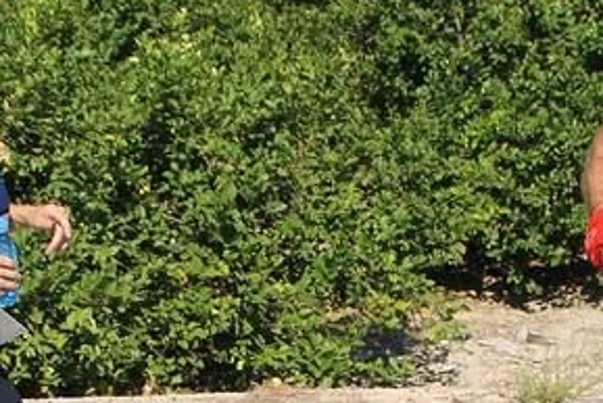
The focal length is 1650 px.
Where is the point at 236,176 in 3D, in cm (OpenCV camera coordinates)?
(-26, -10, 673)

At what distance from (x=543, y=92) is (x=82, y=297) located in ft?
10.0

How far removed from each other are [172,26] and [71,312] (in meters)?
2.87

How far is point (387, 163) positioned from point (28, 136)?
174 centimetres

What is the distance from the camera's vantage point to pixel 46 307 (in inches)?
262

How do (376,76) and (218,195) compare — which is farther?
(376,76)

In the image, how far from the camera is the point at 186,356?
692 centimetres

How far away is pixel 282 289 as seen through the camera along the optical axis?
6771mm

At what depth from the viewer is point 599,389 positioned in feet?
21.9

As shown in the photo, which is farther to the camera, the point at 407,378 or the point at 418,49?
the point at 418,49

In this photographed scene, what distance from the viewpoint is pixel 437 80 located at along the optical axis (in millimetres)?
8886

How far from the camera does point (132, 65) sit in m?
6.97

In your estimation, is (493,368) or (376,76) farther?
(376,76)

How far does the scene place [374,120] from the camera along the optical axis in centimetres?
858

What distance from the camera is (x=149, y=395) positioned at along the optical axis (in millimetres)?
6801

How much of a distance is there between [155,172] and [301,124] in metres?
0.66

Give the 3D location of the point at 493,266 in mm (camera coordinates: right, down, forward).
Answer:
(1075, 364, 9307)

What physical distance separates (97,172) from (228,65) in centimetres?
115

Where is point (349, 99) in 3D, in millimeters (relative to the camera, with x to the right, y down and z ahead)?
(221, -473, 7726)

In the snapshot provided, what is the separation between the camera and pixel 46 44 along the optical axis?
7.35 m

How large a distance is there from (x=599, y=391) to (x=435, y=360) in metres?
1.18
